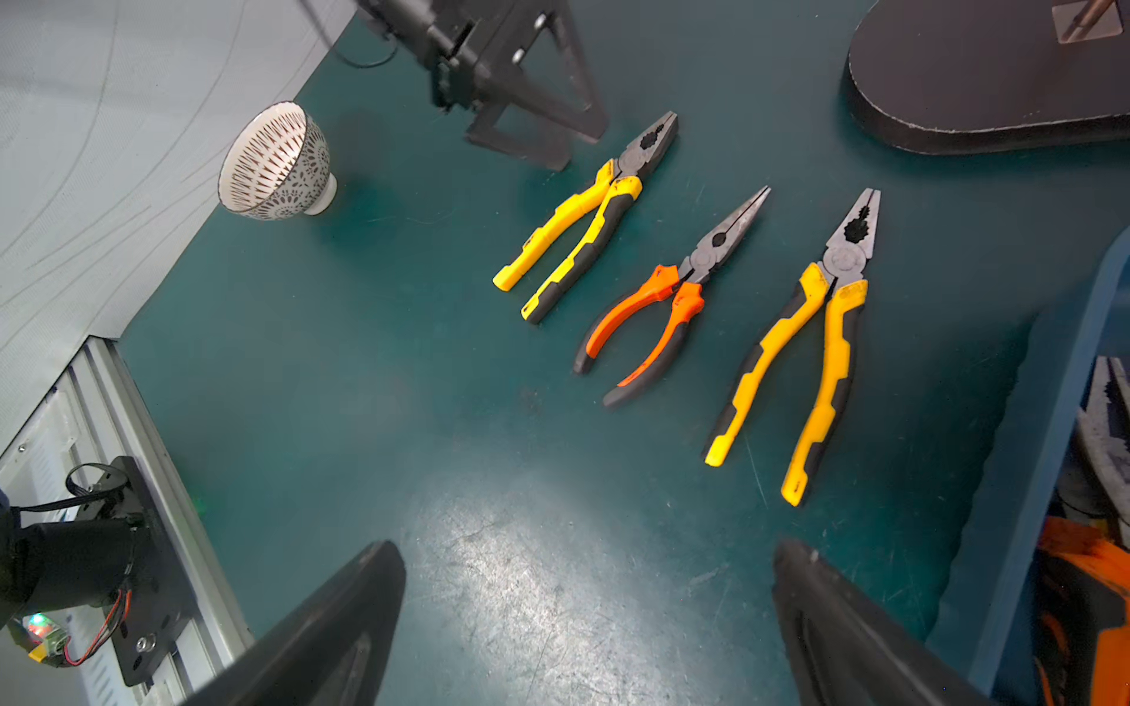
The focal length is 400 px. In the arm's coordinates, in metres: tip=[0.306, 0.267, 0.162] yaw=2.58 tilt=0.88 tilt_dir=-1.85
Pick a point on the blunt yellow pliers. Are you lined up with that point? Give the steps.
Blunt yellow pliers: pixel (833, 275)
Going straight down, the gripper lands at: (666, 538)
Offset right in the picture ≈ 0.105 m
Offset up in the picture ≈ 0.133 m
Picture right, in the arm's axes = (cos(yaw), sin(yaw)) = (cos(2.58), sin(2.58)) = (-0.846, 0.533)
Picture up, in the arm's axes = (-sin(yaw), cos(yaw)) = (-0.533, -0.846)
Move = offset right × picture right + offset up × picture up = 0.105 × (-0.846, 0.533) + 0.133 × (-0.533, -0.846) = (-0.160, -0.057) m
Goal = tip + move = (0.306, 0.267) + (-0.160, -0.057) = (0.146, 0.210) m
Length of the move = √((-0.160)² + (-0.057)²) = 0.170 m
Lined up (within 0.02 m)? 0.170 ≥ 0.02, so no
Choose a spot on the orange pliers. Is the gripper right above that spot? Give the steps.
Orange pliers: pixel (720, 241)
Going straight down, the gripper lands at: (666, 538)
Offset right in the picture ≈ 0.047 m
Offset up in the picture ≈ 0.169 m
Picture right, in the arm's axes = (cos(yaw), sin(yaw)) = (cos(2.58), sin(2.58)) = (-0.846, 0.533)
Picture up, in the arm's axes = (-sin(yaw), cos(yaw)) = (-0.533, -0.846)
Move = offset right × picture right + offset up × picture up = 0.047 × (-0.846, 0.533) + 0.169 × (-0.533, -0.846) = (-0.130, -0.118) m
Goal = tip + move = (0.306, 0.267) + (-0.130, -0.118) = (0.176, 0.149) m
Length of the move = √((-0.130)² + (-0.118)²) = 0.176 m
Lined up (within 0.02 m)? 0.176 ≥ 0.02, so no
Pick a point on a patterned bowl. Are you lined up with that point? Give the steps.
Patterned bowl: pixel (303, 187)
Going straight down, the gripper lands at: (666, 538)
Offset right in the picture ≈ -0.317 m
Offset up in the picture ≈ 0.278 m
Picture right, in the arm's axes = (cos(yaw), sin(yaw)) = (cos(2.58), sin(2.58)) = (-0.846, 0.533)
Picture up, in the arm's axes = (-sin(yaw), cos(yaw)) = (-0.533, -0.846)
Move = offset right × picture right + offset up × picture up = -0.317 × (-0.846, 0.533) + 0.278 × (-0.533, -0.846) = (0.120, -0.404) m
Goal = tip + move = (0.306, 0.267) + (0.120, -0.404) = (0.426, -0.137) m
Length of the move = √(0.120² + (-0.404)²) = 0.421 m
Lined up (within 0.02 m)? 0.421 ≥ 0.02, so no
